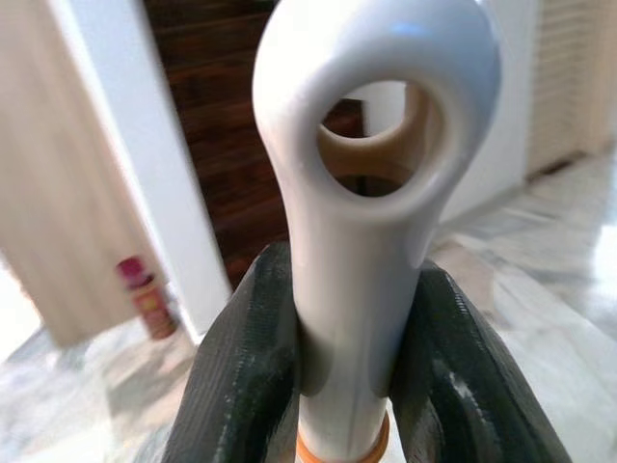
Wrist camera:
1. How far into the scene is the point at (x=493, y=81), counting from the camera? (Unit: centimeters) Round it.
8 cm
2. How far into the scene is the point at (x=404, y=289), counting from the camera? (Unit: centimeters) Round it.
6 cm
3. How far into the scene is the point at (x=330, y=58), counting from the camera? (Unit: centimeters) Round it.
7 cm
